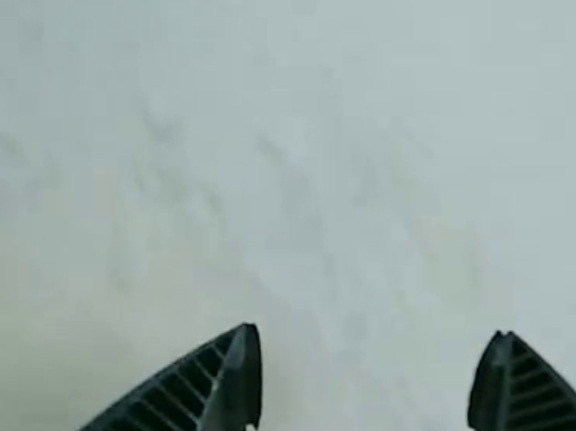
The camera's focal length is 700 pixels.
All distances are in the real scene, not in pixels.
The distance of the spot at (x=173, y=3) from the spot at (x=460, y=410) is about 190 millimeters.
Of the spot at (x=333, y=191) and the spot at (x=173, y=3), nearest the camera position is the spot at (x=333, y=191).
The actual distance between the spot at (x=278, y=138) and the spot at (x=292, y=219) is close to 33 millimeters.
